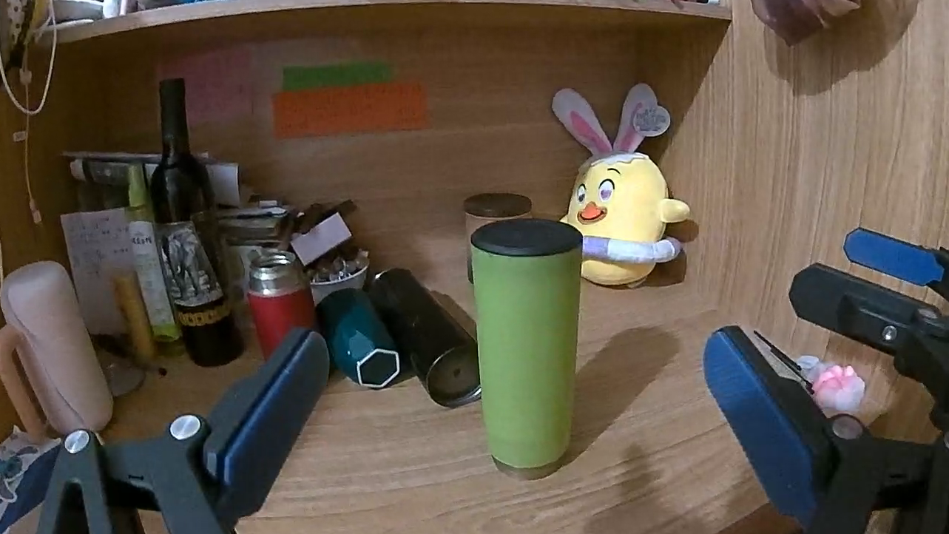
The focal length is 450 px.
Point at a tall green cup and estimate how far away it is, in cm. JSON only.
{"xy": [525, 349], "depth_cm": 25.3}
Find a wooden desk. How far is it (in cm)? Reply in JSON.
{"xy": [444, 529], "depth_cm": 23.9}
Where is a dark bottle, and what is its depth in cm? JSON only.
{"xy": [185, 225], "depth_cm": 35.0}
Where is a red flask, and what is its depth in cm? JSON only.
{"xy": [281, 301], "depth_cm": 34.2}
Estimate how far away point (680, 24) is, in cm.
52.0
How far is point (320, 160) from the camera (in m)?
0.565
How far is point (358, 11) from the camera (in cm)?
38.0
